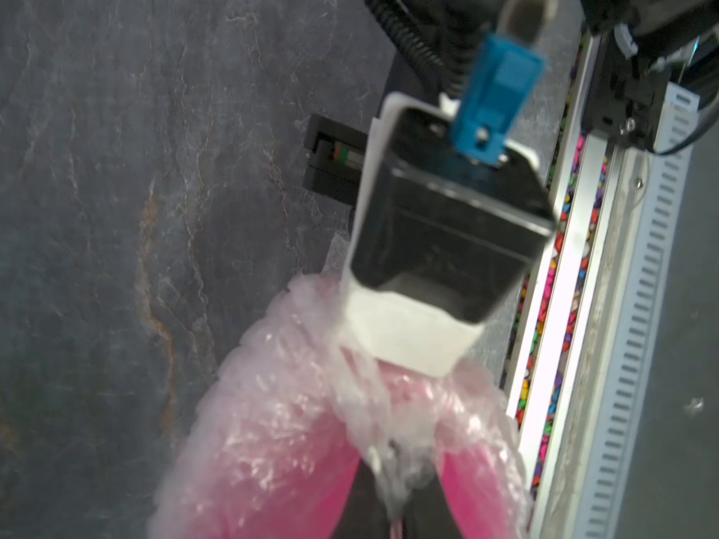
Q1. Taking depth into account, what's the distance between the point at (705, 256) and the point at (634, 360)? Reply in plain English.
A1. A string stretched from the point at (705, 256) to the point at (634, 360) would measure 4.8 inches.

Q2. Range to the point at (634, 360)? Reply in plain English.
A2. The distance between the lens and the point at (634, 360) is 10.0 inches.

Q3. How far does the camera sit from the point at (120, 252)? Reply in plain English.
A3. The camera sees the point at (120, 252) at a depth of 9.1 inches.

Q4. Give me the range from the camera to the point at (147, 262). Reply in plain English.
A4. From where the picture was taken, the point at (147, 262) is about 9.1 inches away.

